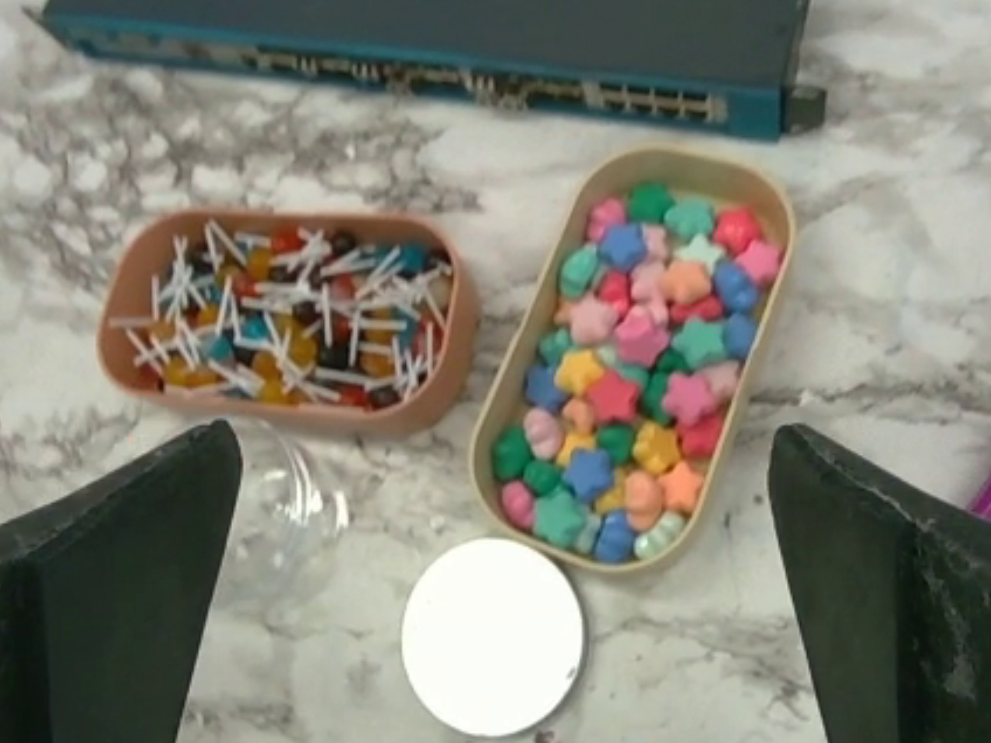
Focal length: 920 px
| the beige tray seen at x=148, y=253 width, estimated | 0.111 m. |
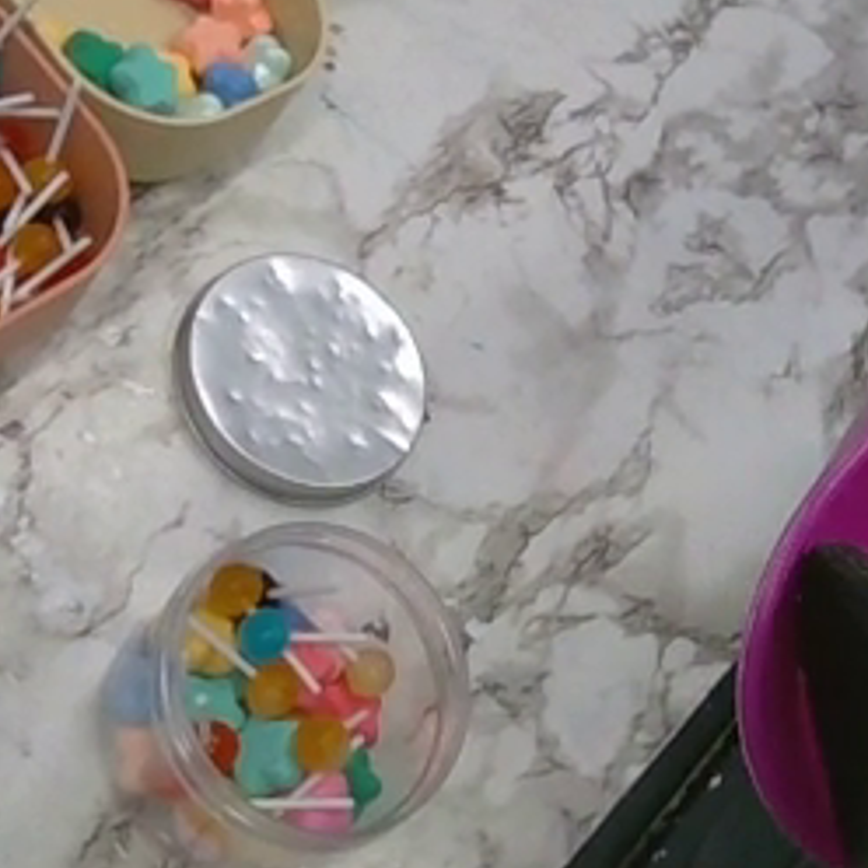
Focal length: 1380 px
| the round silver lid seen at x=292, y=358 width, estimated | 0.082 m. |
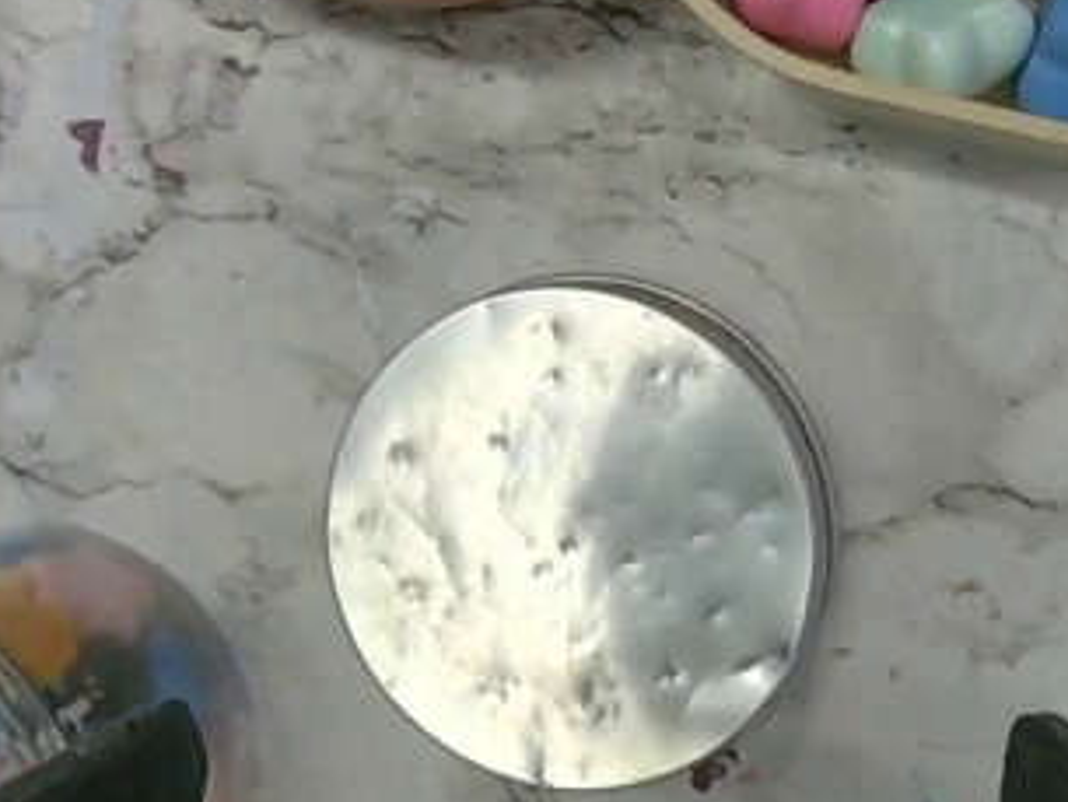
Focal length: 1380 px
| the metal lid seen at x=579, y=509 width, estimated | 0.083 m. |
